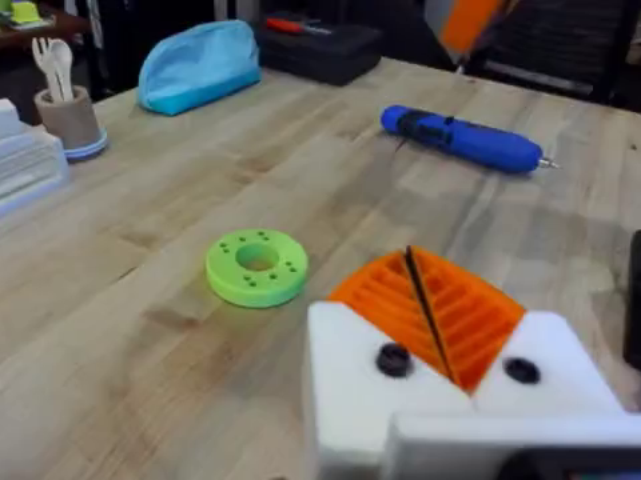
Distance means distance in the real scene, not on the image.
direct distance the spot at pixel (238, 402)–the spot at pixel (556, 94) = 165 cm
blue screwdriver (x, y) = (464, 138)
